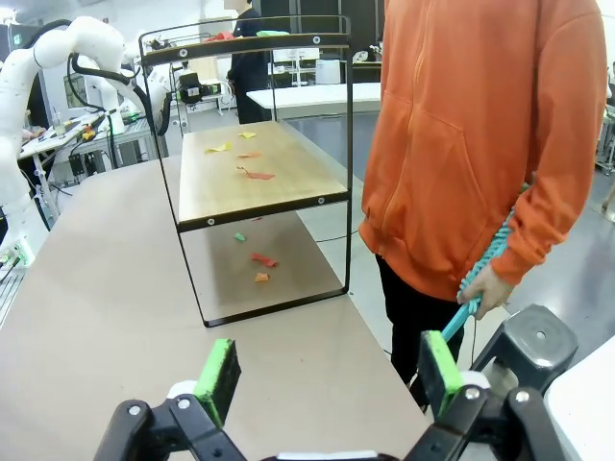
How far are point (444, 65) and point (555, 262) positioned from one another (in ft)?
5.573

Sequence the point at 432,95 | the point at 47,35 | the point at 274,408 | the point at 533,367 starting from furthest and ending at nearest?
the point at 533,367 > the point at 47,35 > the point at 432,95 > the point at 274,408

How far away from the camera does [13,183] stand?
2.453 ft

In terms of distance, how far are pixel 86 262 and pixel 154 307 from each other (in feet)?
0.856

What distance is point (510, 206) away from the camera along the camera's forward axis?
459mm

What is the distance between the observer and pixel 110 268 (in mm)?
603

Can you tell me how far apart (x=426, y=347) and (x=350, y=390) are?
0.827 ft

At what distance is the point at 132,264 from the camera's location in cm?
60.3

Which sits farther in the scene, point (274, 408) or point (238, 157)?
point (238, 157)

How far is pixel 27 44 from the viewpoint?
618mm

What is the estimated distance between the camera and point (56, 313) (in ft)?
1.656

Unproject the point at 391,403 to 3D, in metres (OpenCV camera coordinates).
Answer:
(0.096, 0.167, 0.324)

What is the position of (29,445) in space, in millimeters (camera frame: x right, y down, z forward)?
(-339, 258, 289)

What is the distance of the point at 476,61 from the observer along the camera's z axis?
380mm

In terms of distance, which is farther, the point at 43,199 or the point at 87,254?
the point at 43,199

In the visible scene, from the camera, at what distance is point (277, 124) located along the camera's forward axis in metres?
0.658

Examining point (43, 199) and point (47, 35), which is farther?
point (43, 199)

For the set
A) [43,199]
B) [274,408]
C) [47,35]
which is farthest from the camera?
[43,199]

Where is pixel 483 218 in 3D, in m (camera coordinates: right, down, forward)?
(0.281, -0.033, 0.479)

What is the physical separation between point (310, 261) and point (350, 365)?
0.677 feet

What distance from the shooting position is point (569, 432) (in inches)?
9.54

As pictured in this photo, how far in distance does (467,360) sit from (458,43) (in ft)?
4.002

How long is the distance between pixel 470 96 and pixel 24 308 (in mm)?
834
